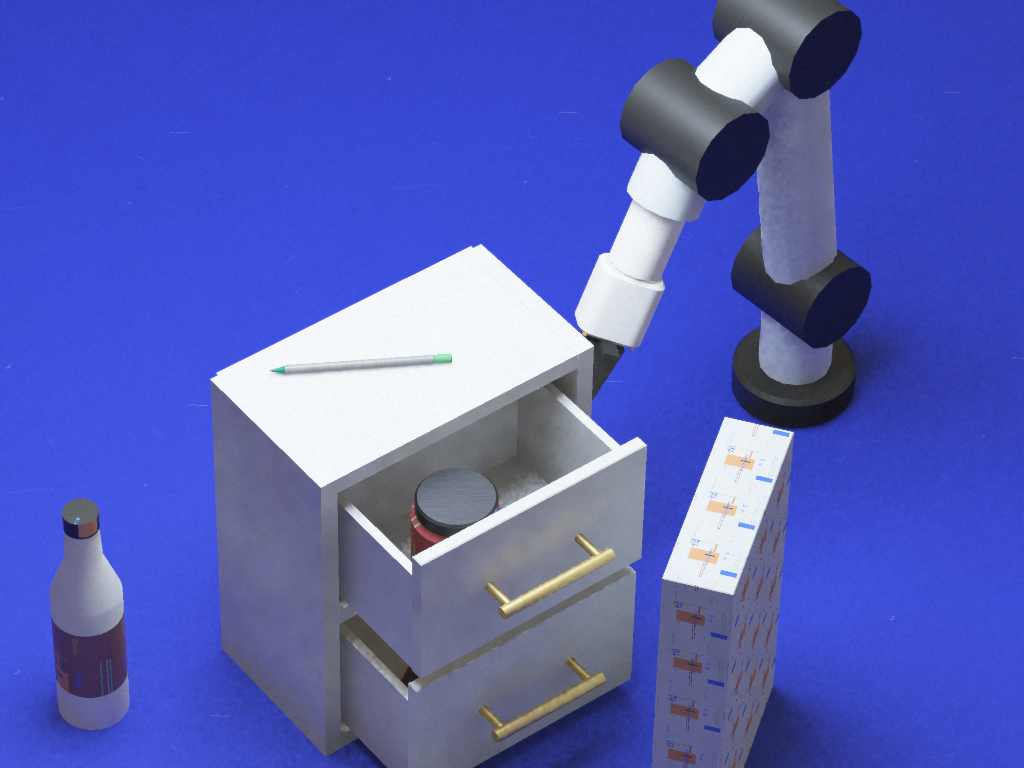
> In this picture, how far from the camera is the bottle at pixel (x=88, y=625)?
12.3 feet
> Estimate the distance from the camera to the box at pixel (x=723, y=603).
11.6 feet
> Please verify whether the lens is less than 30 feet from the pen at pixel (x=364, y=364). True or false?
true
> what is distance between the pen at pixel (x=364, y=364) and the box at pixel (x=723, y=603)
1.2 feet
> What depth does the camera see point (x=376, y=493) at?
12.2 feet
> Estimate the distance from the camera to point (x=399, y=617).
11.9 feet
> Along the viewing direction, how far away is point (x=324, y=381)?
12.0 feet
